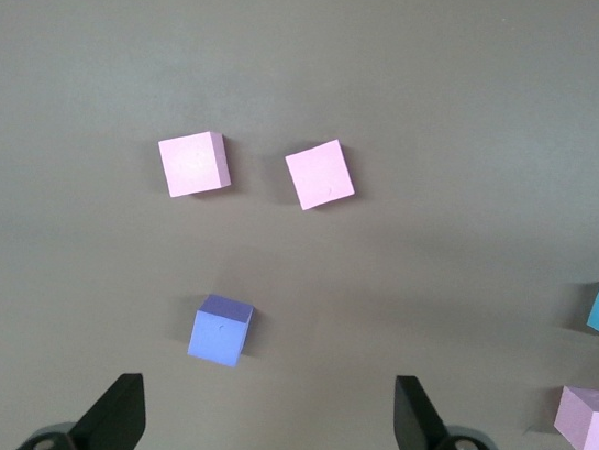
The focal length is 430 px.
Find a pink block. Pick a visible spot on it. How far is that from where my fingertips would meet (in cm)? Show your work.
Where the fingertips would meet: at (269, 400), depth ≈ 16.4 cm
Pink block: at (318, 168), depth ≈ 46.7 cm
Ahead = object depth - fingertip depth = 46.7 - 16.4 = 30.3 cm
Right of the fingertips ≈ 3.5 cm
Down from the fingertips ≈ -13.9 cm
Straight-line distance = √(ahead² + right² + down²) = √(30.3² + 3.5² + (-13.9)²) = 33.5 cm
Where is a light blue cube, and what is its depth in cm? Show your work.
Pixel: (222, 319)
Edge pixels: (211, 360), (228, 300)
Apparent span = √((228 - 211)² + (360 - 300)²) = 62 px
Actual span ≈ 7.7 cm
Distance = focal length · actual span / apparent span = 430 · 7.7 / 62 = 53.4 cm
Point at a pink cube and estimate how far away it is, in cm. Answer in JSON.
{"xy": [598, 424], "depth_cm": 50.0}
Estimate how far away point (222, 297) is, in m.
0.56
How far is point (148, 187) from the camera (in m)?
0.54
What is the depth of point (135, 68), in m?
0.52
